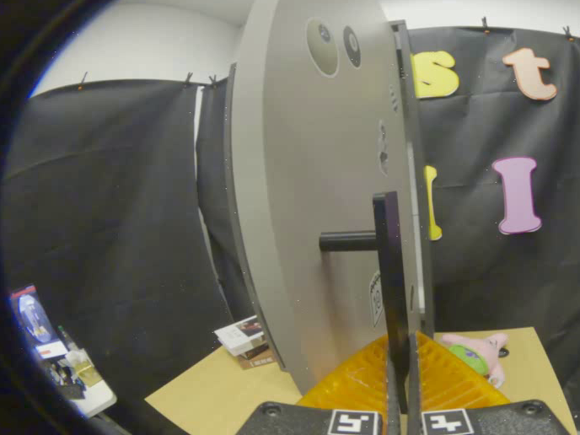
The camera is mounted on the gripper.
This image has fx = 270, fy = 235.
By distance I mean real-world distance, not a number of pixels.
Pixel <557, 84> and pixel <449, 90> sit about 38 cm from each other.
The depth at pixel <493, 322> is 60 cm.
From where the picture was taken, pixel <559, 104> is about 43 cm away.
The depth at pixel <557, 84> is 42 cm.
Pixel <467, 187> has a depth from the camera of 61 cm.
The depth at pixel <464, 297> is 64 cm.
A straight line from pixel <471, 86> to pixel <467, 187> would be 37 cm long.
